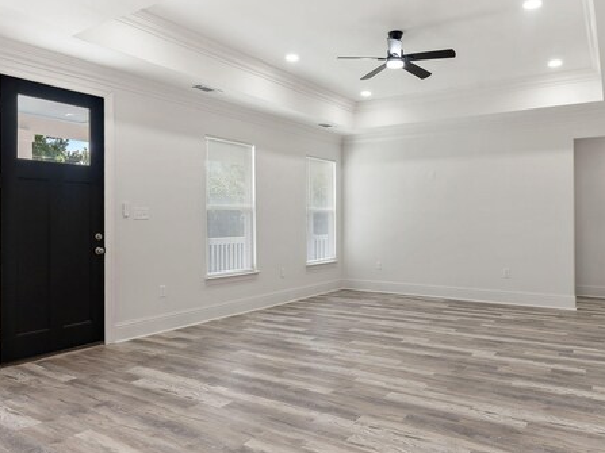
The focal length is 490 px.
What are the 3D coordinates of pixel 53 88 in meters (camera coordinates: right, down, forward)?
(-2.16, -1.19, 4.53)

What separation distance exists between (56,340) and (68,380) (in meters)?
0.94

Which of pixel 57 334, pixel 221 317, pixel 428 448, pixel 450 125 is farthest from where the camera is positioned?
pixel 450 125

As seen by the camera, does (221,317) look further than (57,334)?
Yes

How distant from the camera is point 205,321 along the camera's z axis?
5774 millimetres

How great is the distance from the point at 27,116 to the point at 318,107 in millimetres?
3696

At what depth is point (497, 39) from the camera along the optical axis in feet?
16.2

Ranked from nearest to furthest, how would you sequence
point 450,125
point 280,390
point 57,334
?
1. point 280,390
2. point 57,334
3. point 450,125

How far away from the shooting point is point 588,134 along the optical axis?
249 inches

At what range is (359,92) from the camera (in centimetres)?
706

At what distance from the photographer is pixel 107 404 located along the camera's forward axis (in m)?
3.10

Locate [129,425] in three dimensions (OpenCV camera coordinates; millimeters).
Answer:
(-979, 1134, 2772)

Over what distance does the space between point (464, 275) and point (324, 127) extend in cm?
311

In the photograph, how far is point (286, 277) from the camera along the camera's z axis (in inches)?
280

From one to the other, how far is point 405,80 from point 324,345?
3.69m

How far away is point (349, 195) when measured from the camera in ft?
27.6

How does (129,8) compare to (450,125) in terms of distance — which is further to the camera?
(450,125)

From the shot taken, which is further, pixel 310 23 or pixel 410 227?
pixel 410 227

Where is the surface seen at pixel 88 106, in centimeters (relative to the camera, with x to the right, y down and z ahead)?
(-198, -111, 481)

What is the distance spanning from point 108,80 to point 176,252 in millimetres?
1830

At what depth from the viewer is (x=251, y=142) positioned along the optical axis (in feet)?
21.5

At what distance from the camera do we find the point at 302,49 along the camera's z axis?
5391 mm

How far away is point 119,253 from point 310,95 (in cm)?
334
